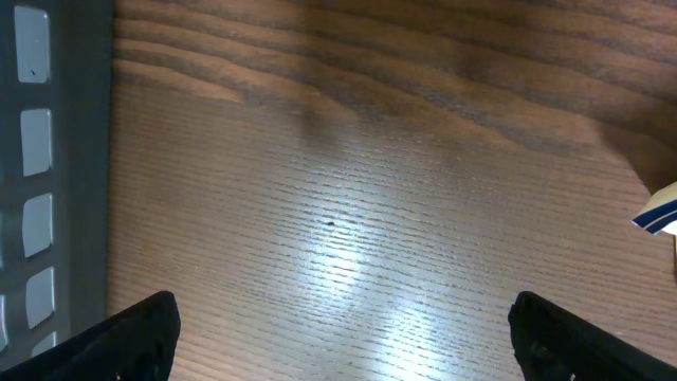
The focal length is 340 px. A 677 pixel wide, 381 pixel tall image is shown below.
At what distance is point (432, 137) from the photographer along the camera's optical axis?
6.42 inches

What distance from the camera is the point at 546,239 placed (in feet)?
0.544

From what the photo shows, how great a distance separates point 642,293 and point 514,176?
86 millimetres

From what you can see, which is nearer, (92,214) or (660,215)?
(660,215)

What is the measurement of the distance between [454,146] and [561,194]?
0.055 metres

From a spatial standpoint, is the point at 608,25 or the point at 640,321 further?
the point at 640,321

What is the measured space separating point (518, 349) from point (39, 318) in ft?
0.708

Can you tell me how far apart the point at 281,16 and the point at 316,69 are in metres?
0.029

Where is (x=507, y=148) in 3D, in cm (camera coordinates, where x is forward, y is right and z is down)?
(15.9, 7.7, -2.0)

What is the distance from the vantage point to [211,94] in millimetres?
174

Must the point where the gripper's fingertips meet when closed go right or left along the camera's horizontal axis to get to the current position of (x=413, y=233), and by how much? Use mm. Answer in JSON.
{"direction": "right", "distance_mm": 38}

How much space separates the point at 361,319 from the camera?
0.191 m

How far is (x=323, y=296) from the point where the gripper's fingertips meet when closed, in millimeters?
100

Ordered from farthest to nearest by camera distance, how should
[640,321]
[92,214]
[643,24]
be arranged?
[92,214] → [640,321] → [643,24]

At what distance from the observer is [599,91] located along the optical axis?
0.148 m

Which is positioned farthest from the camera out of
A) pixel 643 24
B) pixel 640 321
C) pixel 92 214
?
pixel 92 214

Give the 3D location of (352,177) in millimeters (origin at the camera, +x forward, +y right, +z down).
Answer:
(173, 6, -7)

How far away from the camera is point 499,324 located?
180 mm

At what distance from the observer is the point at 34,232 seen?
15.9cm

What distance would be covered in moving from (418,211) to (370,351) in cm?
8.8

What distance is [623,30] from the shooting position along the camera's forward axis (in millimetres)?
141

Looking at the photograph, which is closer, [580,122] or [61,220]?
[580,122]

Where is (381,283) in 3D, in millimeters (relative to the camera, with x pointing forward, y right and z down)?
(184, 22, 49)

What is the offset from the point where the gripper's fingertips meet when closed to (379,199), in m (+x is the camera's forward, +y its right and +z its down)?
(0.079, 0.020, -0.030)

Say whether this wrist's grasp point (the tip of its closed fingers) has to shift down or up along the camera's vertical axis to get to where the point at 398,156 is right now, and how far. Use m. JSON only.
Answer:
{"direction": "up", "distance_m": 0.051}

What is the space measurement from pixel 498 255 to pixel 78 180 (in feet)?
0.717

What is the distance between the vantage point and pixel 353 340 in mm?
195
